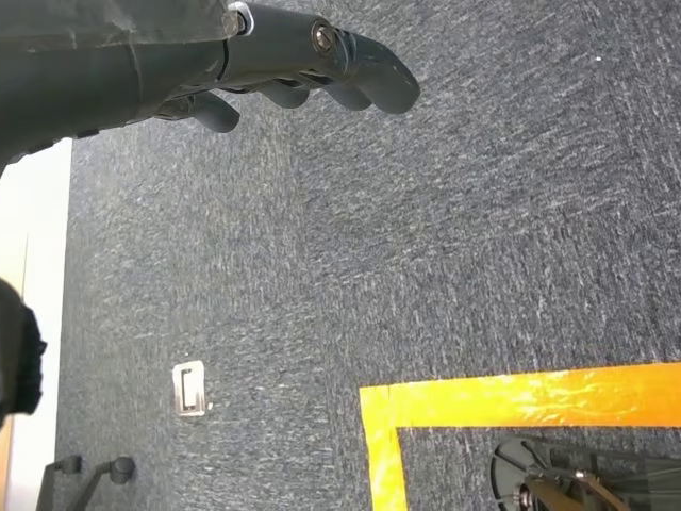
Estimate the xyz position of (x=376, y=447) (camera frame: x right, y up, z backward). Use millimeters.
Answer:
(49, -272, -652)

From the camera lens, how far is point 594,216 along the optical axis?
510mm

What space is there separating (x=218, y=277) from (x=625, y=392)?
0.74 m

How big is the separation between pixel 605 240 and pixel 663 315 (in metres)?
0.09

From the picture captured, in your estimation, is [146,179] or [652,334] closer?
[652,334]

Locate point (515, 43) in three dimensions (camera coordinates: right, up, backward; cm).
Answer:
(21.8, 26.7, -59.5)

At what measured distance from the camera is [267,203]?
88.9 cm

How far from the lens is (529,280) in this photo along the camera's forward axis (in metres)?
0.54

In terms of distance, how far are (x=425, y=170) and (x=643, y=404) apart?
0.37m

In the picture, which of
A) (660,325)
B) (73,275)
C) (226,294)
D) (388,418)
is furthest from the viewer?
(73,275)

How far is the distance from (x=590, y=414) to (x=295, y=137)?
63.2 cm

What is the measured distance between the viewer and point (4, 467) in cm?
144.3

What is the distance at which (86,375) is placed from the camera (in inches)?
54.72

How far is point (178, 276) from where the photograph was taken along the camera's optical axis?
1.08 metres

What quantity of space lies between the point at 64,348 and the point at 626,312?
1.69 meters

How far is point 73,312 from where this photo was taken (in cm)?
152.9

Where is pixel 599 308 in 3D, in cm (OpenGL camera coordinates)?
(26.6, -5.4, -49.4)

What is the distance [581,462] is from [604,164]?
308 mm

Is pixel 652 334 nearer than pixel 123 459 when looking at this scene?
Yes

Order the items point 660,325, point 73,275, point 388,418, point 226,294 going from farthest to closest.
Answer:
point 73,275, point 226,294, point 388,418, point 660,325

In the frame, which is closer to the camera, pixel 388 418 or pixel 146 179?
pixel 388 418

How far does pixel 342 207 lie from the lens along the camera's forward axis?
75.5 centimetres

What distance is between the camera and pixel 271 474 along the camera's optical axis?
79.1 cm
